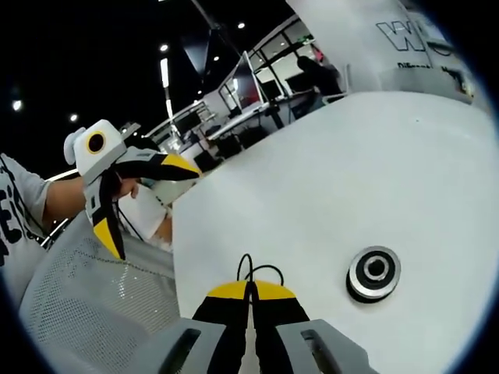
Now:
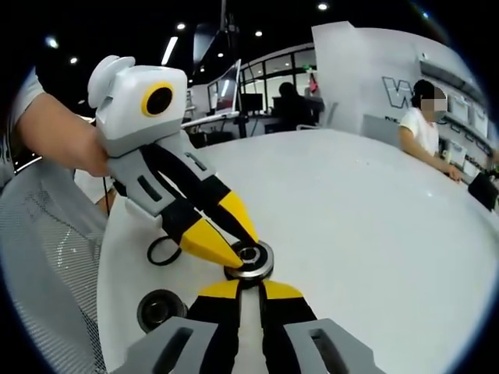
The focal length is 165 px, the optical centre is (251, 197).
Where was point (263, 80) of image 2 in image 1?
[268, 67]
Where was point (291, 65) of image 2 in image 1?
[287, 43]
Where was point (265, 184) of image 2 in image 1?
[340, 172]
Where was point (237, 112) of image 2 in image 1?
[267, 103]
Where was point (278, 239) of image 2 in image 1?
[387, 235]
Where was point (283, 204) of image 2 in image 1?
[372, 191]
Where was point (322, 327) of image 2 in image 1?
on the gripper
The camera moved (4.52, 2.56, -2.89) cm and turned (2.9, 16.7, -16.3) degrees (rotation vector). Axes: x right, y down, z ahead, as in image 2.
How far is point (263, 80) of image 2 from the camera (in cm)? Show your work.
In image 1: (268, 67)
Lens distortion: too large to triangulate
Depth by eye ~ 326.0 cm
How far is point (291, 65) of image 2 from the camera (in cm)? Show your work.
In image 1: (287, 43)
Lens distortion: too large to triangulate
Depth by eye ~ 257.5 cm
